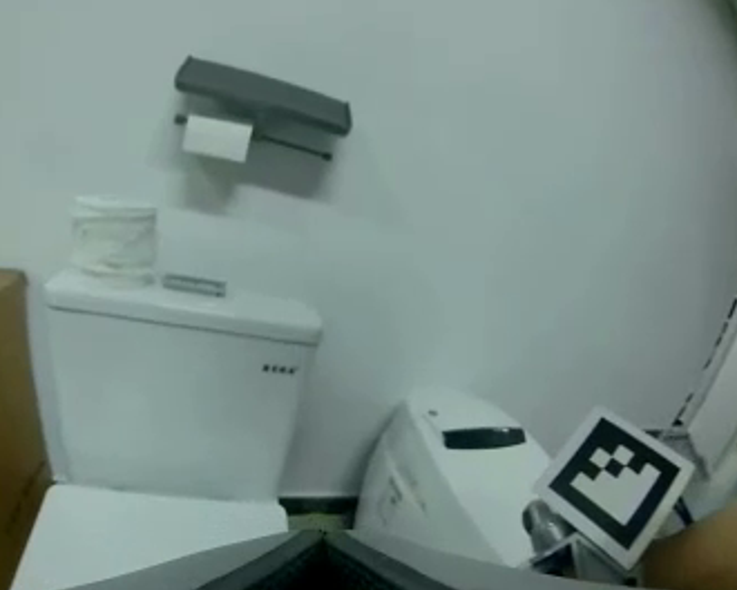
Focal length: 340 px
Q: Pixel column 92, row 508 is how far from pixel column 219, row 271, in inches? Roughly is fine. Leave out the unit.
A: 18
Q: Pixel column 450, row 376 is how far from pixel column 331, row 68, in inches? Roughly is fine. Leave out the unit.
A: 30
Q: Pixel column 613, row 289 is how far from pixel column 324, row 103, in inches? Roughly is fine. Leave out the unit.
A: 41
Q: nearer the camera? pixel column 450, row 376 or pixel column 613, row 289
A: pixel column 450, row 376
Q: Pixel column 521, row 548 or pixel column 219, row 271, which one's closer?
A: pixel column 521, row 548
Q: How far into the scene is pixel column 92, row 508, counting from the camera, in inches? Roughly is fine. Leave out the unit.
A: 12
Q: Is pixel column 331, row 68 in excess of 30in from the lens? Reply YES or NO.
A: NO
